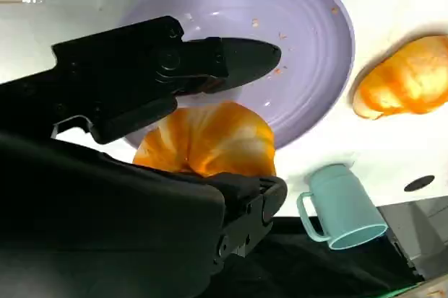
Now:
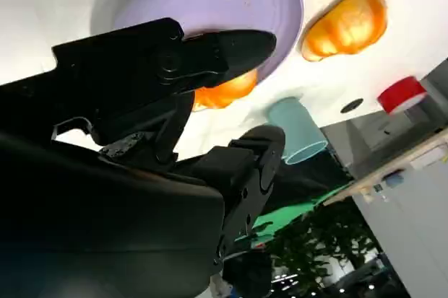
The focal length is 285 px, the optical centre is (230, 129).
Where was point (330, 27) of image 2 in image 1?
[391, 75]
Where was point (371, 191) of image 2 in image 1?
[445, 297]
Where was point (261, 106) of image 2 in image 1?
[302, 171]
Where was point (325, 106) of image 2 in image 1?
[384, 180]
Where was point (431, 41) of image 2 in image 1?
out of view
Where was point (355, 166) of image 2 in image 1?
[424, 261]
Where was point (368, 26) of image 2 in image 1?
[445, 74]
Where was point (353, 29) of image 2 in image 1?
[423, 78]
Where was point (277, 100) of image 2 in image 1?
[322, 166]
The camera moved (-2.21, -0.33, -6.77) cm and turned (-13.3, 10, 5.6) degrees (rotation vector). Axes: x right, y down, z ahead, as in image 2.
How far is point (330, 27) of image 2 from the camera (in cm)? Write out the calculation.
In image 1: (391, 75)
Lens distortion: small
With the camera's turn undone = (391, 75) rotated by (13.3, -10, -5.6) degrees = (331, -4)
Parallax in y = -4 − 27 = -31 px
Pixels from centre = -4 − 129 = -133 px
Depth = (focal length × move down − pixels from centre × move ahead) ÷ parallax = (285 × (-0.33) − (-133) × (-6.77)) ÷ (-31) = (-94.05 − 900.41) ÷ (-31) = -994.46 ÷ (-31) = 32.1 cm
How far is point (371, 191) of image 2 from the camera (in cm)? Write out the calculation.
In image 1: (445, 297)
Lens distortion: small
With the camera's turn undone = (445, 297) rotated by (13.3, -10, -5.6) degrees = (371, 191)
Parallax in x = 371 − 371 = 0 px, too small to triangulate
Depth by eye ≈ 209.4 cm
